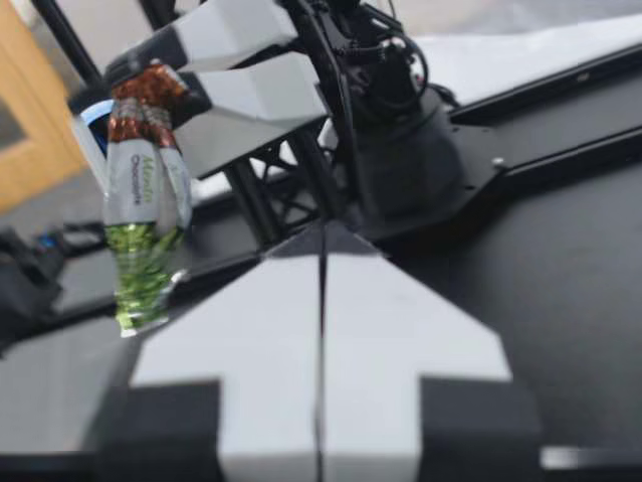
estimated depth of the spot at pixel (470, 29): 96 centimeters
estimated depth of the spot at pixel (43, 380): 65 centimeters
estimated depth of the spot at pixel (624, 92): 67 centimeters
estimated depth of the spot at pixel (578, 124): 65 centimeters
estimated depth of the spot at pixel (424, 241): 59 centimeters
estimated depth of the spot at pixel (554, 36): 86 centimeters
